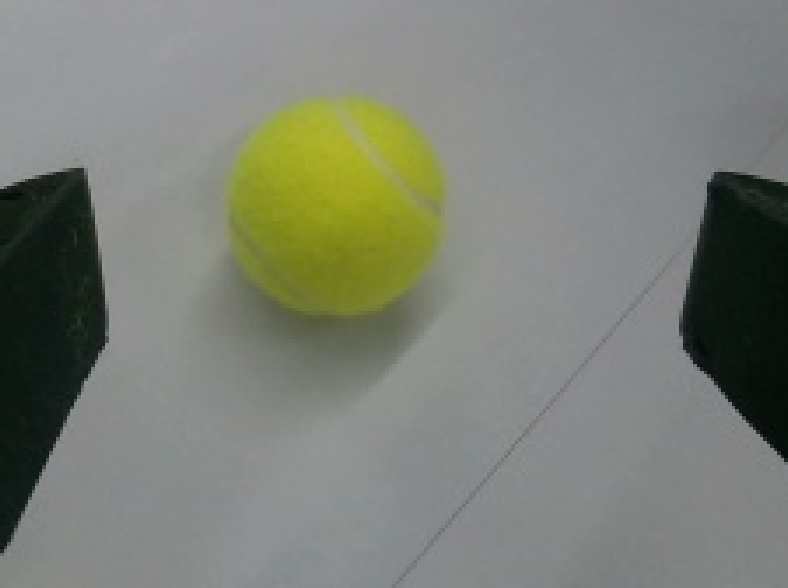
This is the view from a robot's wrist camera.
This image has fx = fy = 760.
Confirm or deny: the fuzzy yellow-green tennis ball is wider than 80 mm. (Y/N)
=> N
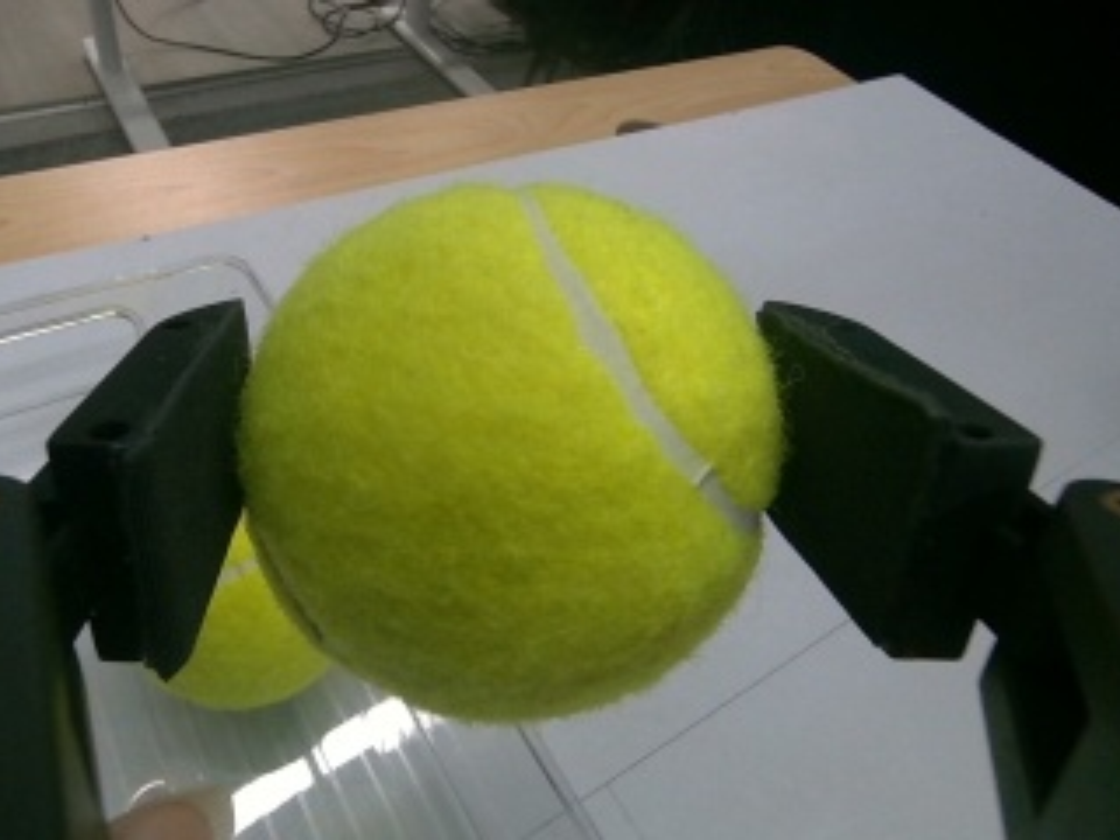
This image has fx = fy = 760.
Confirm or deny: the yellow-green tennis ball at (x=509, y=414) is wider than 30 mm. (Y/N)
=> Y
